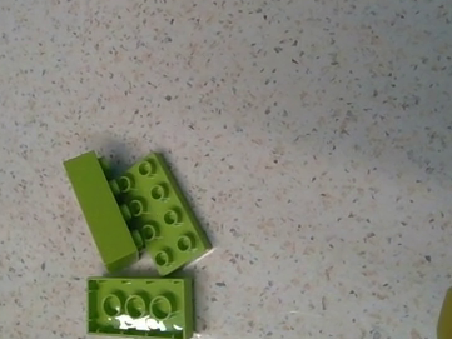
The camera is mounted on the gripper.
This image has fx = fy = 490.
Is the upended green brick at pixel (118, 249) within 40 cm of the gripper's fingertips, taking the shortest straight path?
Options: Yes | No
Yes
Is the light green lego at pixel (134, 308) left or right of the fingertips from this viewpoint?
Options: left | right
left
